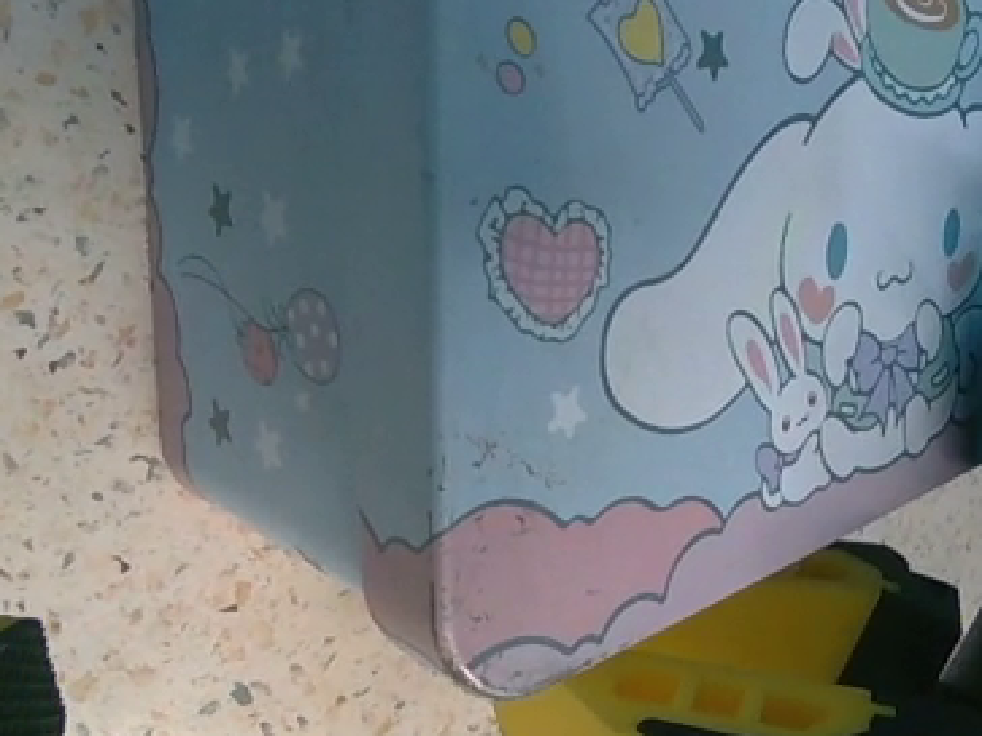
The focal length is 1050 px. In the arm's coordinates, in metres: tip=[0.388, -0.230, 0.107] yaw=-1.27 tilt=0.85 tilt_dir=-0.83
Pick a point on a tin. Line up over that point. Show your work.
Tin: pixel (605, 79)
Where the gripper would land: (388, 587)
Offset right in the image ~ 0.025 m
Offset up in the image ~ 0.053 m
Image right, in the arm's axes = (cos(yaw), sin(yaw)) = (cos(-1.27), sin(-1.27)) = (0.296, -0.955)
Image up, in the arm's axes = (-sin(yaw), cos(yaw)) = (0.955, 0.296)
Move = offset right * image right + offset up * image up = 0.025 * (0.296, -0.955) + 0.053 * (0.955, 0.296) = (0.058, -0.008) m
New position = tip + move = (0.388, -0.230) + (0.058, -0.008) = (0.446, -0.238) m
Length of the move = sqrt(0.058**2 + (-0.008)**2) = 0.059 m
Lined up before the move (within 0.02 m)? 0.059 >= 0.02, so no
